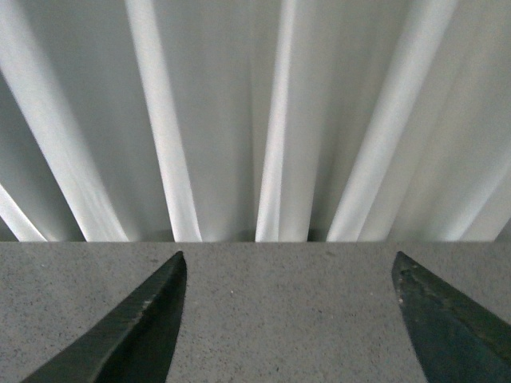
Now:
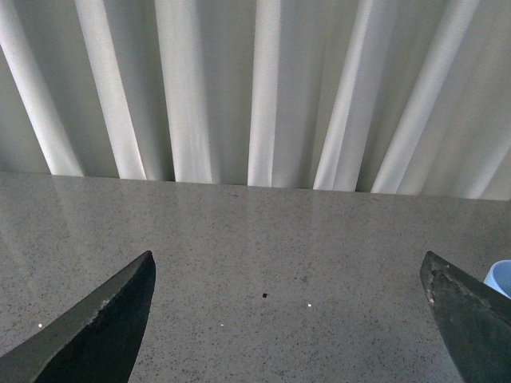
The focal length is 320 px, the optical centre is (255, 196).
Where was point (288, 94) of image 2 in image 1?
[200, 141]
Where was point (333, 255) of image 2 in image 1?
[267, 364]
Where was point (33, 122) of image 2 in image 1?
out of view
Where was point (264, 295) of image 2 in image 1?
out of view
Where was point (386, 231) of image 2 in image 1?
[340, 310]
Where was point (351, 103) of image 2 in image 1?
[286, 150]
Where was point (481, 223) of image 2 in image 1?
[460, 282]
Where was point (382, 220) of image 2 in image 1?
[337, 290]
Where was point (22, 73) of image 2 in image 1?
out of view
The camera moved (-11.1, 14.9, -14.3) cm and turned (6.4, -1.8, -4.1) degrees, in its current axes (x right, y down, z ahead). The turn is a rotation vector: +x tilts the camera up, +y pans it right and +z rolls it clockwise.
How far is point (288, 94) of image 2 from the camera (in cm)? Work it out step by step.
Match in image 1: (200, 141)
Lens distortion: small
With the camera's turn undone = (200, 141) rotated by (-6.4, 1.8, 4.1) degrees = (214, 174)
Parallax in y = 174 - 94 = 80 px
Pixels from centre = 174 - 196 = -22 px
Depth = (focal length * move down - pixels from centre * move ahead) / parallax = (320 * 14.9 - (-22) * (-14.3)) / 80 = (4768 - 314.6) / 80 = 4453.4 / 80 = 55.7 cm
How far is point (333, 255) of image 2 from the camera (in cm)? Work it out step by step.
Match in image 1: (267, 364)
Lens distortion: small
With the camera's turn undone = (267, 364) rotated by (-6.4, 1.8, 4.1) degrees = (264, 414)
Parallax in y = 414 - 255 = 159 px
Pixels from centre = 414 - 196 = 218 px
Depth = (focal length * move down - pixels from centre * move ahead) / parallax = (320 * 14.9 - 218 * (-14.3)) / 159 = (4768 - (-3117.4)) / 159 = 7885.4 / 159 = 49.6 cm
